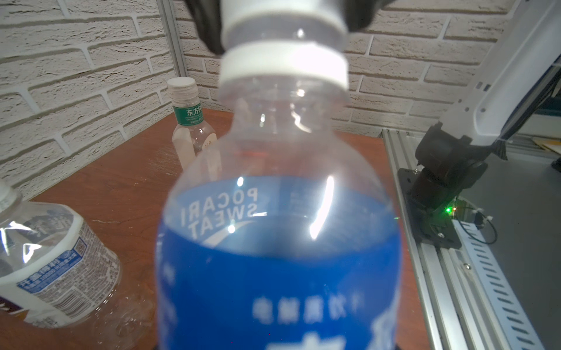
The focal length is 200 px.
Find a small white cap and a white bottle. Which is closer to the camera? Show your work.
Small white cap: pixel (182, 88), depth ≈ 27.8 cm
White bottle: pixel (193, 136), depth ≈ 32.0 cm
Depths: 27.8 < 32.0
Closer: small white cap
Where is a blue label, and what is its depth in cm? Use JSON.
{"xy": [53, 270], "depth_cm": 13.4}
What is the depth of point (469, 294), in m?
0.28
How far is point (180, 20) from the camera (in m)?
0.64
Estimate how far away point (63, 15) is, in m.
0.42
